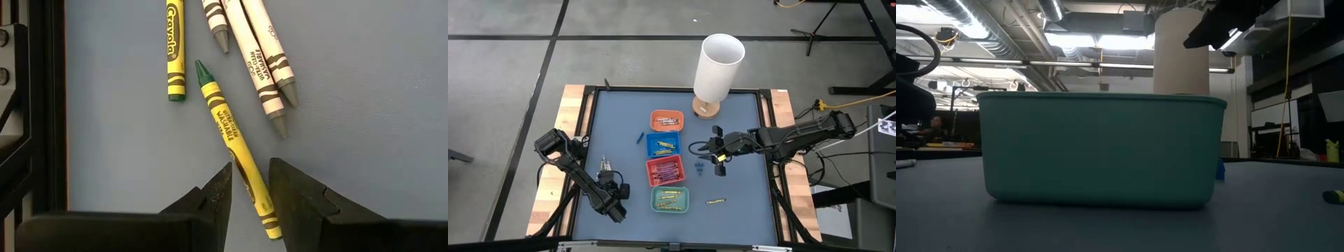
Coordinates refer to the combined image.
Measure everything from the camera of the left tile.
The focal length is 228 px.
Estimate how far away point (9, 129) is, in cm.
12.2
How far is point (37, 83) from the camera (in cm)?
12.9
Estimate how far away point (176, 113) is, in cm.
12.3
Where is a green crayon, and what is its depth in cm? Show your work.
Pixel: (234, 148)
Opposite edges: (197, 60), (279, 238)
Span in the image = √((279 - 197)² + (238 - 60)²) = 196 px
Actual span ≈ 9.6 cm
Depth = focal length · actual span / span in the image = 228 · 9.6 / 196 = 11.2 cm
